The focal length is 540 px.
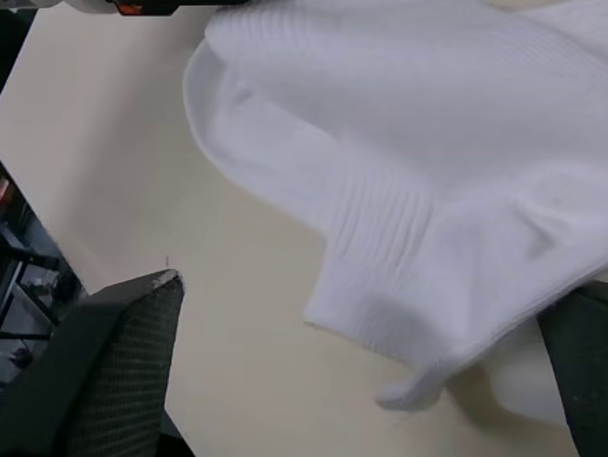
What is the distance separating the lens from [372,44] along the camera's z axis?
0.515 ft

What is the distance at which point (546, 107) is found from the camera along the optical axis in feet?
0.364

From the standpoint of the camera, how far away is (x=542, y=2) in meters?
0.136

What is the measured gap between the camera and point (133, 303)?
0.079 metres

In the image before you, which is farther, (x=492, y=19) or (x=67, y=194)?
(x=67, y=194)

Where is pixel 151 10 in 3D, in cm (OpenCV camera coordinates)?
(-6.6, -9.4, 23.1)

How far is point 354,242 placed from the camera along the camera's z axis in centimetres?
15.1

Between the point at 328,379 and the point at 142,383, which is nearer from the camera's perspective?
the point at 142,383

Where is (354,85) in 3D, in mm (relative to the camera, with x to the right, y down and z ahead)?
(15, -43, 161)

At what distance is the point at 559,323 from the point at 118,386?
0.070 m

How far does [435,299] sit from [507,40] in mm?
65

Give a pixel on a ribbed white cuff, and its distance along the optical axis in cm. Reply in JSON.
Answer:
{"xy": [395, 247], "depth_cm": 13.7}

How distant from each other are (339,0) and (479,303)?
0.123 metres

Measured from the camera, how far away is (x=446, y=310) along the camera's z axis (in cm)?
11.7

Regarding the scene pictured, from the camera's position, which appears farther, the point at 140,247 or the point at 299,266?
the point at 140,247

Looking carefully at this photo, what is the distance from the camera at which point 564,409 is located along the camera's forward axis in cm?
9.1

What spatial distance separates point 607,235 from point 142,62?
31.1 centimetres

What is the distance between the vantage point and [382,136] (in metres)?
0.155
